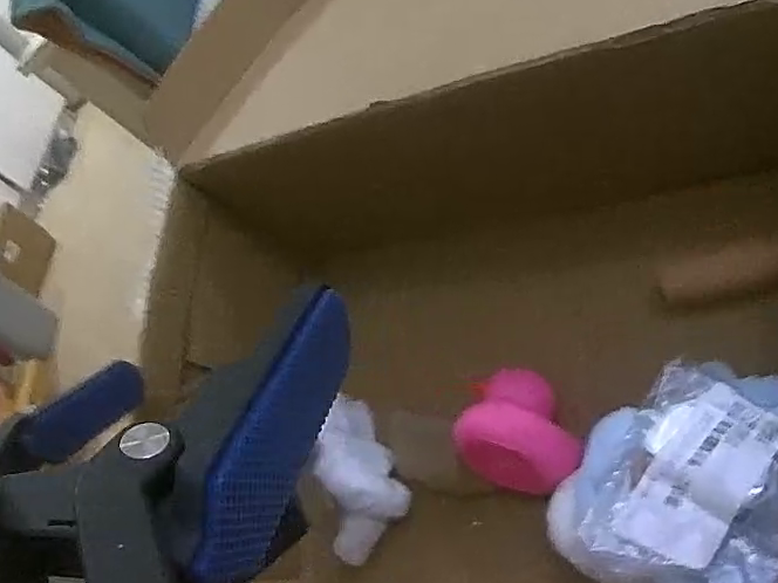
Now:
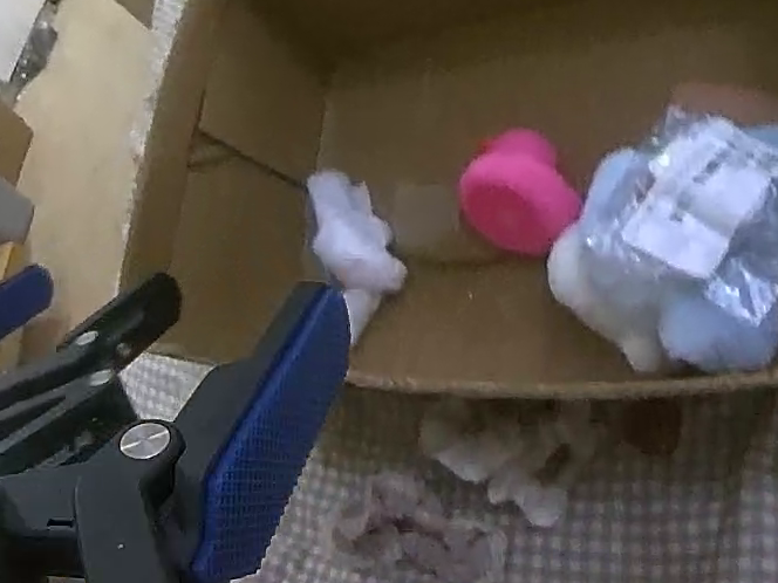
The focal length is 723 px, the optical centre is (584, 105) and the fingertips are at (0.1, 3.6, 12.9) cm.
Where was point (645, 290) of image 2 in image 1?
[642, 569]
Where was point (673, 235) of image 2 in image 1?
[668, 524]
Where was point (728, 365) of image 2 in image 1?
out of view
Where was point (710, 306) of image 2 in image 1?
out of view
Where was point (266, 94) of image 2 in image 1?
[256, 310]
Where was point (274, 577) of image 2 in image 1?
out of view
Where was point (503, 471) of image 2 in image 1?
out of view
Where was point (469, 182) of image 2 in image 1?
[464, 431]
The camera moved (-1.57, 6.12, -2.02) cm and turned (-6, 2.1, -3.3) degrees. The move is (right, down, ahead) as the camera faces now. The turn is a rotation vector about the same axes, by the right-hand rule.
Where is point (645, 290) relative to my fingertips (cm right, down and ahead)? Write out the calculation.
Same point in image 1: (642, 569)
Lens distortion: too large to triangulate
Depth by eye ≈ 21.6 cm
Right of the camera ≈ 1.9 cm
Down from the camera ≈ 5.7 cm
From the fingertips = (right, down, depth) - fingertips = (1.9, 5.7, 21.6) - (0.1, 3.6, 12.9) = (1.8, 2.1, 8.7) cm
Between the fingers? no
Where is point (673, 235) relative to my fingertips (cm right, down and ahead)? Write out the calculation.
Same point in image 1: (668, 524)
Lens distortion: too large to triangulate
Depth by eye ≈ 21.3 cm
Right of the camera = (x - centre x) · depth / focal length = (673 - 584) · 21.3 / 723 = 2.6 cm
Down from the camera = (y - centre y) · depth / focal length = (235 - 105) · 21.3 / 723 = 3.8 cm
From the fingertips = (right, down, depth) - fingertips = (2.6, 3.8, 21.3) - (0.1, 3.6, 12.9) = (2.5, 0.2, 8.4) cm
Between the fingers? no
